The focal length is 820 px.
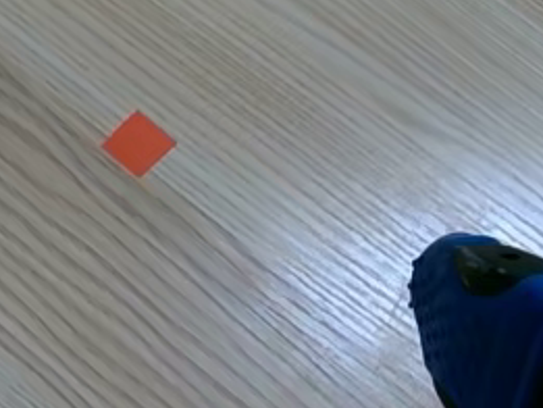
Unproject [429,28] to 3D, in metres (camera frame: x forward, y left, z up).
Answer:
(0.342, -0.064, 0.071)

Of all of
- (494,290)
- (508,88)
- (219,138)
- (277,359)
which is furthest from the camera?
(508,88)

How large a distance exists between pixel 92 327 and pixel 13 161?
0.07m

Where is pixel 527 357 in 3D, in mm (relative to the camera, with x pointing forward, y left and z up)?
(93, -28, -17)

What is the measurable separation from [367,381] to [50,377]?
0.11 meters

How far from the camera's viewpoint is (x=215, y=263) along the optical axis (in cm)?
28.9

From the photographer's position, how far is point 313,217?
303mm

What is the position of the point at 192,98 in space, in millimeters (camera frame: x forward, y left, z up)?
(309, 30, 39)

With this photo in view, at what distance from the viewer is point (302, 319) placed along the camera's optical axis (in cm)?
28.8

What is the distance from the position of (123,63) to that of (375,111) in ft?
0.32

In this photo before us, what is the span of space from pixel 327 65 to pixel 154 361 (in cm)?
13.5

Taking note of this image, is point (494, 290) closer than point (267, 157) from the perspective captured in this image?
Yes

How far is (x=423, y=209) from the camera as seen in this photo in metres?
0.31

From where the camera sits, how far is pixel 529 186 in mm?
326

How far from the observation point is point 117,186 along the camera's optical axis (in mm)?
291

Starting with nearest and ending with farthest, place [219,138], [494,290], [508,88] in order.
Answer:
[494,290], [219,138], [508,88]

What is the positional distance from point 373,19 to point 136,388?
6.91 inches

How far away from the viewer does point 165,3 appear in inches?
12.64

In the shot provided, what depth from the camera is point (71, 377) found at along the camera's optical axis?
0.26 m

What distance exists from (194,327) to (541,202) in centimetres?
14.4

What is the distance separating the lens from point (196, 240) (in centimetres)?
29.0

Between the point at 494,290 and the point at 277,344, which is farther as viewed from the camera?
the point at 277,344

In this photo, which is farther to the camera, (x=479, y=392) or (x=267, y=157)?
(x=267, y=157)
